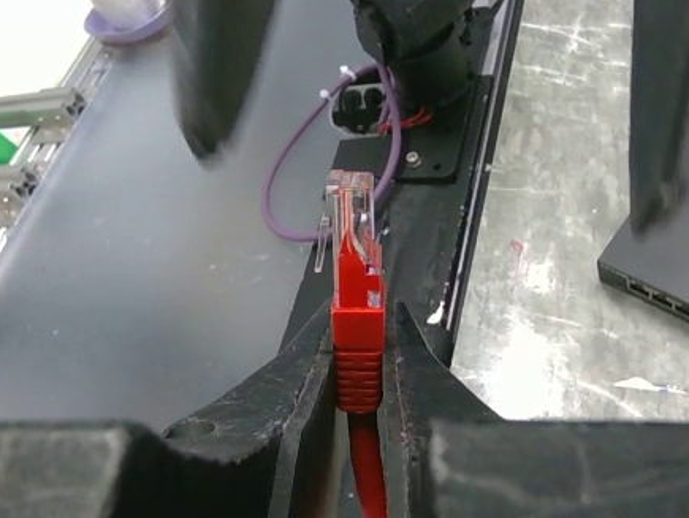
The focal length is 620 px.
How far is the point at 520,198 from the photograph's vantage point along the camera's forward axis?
17.96 inches

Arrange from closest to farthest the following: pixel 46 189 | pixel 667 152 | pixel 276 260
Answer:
pixel 667 152 → pixel 276 260 → pixel 46 189

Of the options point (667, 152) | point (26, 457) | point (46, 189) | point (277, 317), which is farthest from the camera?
point (46, 189)

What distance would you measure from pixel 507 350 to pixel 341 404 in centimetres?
32.3

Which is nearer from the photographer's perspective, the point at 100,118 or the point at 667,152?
the point at 667,152

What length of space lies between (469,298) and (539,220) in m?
0.077

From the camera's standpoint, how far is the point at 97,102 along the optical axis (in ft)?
2.520

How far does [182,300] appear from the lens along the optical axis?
0.536m

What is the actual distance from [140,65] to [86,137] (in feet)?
0.371

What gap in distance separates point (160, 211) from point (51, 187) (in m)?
0.181

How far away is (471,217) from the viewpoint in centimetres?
46.6

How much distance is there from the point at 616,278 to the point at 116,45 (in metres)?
0.687

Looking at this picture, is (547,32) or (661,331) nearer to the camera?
(661,331)

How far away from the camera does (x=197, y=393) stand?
0.479 meters

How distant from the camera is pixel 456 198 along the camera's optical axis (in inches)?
18.76

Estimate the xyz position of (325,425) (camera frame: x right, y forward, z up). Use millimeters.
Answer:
(-2, 78, -20)

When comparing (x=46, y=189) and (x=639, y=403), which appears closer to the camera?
(x=639, y=403)

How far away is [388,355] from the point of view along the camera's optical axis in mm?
105

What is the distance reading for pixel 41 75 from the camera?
1.217 metres

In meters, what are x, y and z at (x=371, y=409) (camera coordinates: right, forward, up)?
(0.004, 0.083, -0.020)

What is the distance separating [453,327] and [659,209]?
13.57 inches

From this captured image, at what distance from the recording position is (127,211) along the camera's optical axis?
0.632m

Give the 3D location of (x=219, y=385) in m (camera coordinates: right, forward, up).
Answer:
(-0.092, 0.475, -0.094)
